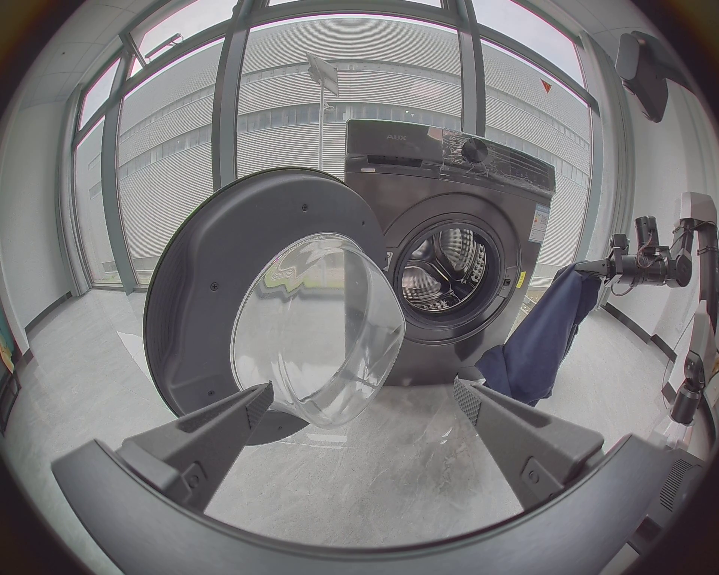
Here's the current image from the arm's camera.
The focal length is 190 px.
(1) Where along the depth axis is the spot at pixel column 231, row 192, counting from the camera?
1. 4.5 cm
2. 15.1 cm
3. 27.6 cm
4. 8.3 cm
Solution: 2.
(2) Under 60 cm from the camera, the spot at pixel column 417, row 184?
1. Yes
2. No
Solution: 1.
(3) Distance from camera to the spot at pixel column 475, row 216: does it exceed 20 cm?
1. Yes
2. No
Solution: 1.
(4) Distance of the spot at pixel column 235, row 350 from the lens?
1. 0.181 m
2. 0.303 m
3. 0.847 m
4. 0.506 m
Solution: 1.
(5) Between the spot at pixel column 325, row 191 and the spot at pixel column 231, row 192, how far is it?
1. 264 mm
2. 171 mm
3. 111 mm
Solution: 3.
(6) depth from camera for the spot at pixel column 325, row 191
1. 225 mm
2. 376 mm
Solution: 1.
